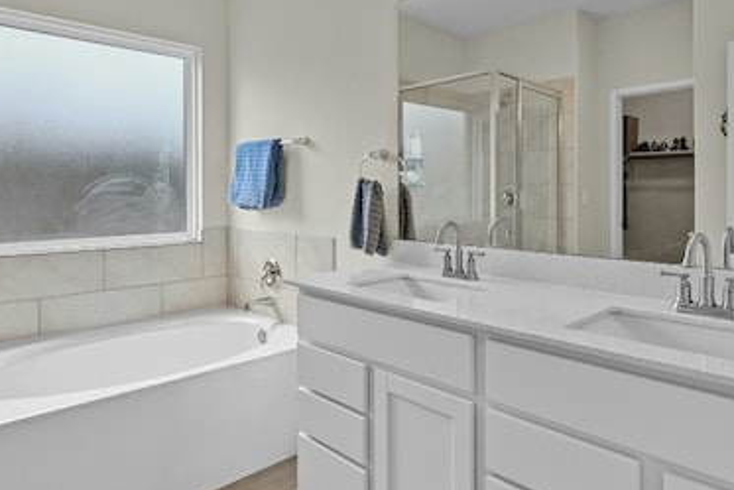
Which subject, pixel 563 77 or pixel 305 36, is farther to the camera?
pixel 305 36

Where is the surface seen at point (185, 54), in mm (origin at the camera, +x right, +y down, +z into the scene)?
(-1055, -1124, 3136)

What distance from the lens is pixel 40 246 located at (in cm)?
274

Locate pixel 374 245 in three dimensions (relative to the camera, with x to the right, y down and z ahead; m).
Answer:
(0.04, -0.01, 2.31)

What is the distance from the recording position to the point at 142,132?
10.1 feet

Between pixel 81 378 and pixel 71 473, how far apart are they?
2.78 feet

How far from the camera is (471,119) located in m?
2.05

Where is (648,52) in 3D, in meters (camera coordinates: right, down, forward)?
(0.82, -0.57, 1.54)

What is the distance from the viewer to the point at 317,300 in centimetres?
186

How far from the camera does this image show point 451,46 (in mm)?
2068

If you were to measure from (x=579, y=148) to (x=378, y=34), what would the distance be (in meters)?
1.07

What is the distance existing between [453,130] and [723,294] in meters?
1.07

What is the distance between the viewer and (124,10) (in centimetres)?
286

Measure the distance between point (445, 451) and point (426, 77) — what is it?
140 centimetres

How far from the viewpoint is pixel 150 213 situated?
3.12 metres

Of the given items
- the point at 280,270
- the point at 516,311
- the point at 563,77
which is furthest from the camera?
the point at 280,270

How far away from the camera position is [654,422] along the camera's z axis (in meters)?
1.07

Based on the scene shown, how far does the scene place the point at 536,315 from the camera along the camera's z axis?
140 centimetres

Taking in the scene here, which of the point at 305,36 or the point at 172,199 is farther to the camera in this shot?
the point at 172,199

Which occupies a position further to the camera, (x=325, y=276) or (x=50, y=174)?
(x=50, y=174)

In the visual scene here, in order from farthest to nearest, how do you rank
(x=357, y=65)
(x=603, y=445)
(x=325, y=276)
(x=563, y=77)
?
(x=357, y=65), (x=325, y=276), (x=563, y=77), (x=603, y=445)

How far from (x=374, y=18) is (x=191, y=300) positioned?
1925 millimetres

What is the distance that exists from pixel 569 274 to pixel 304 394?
975 millimetres
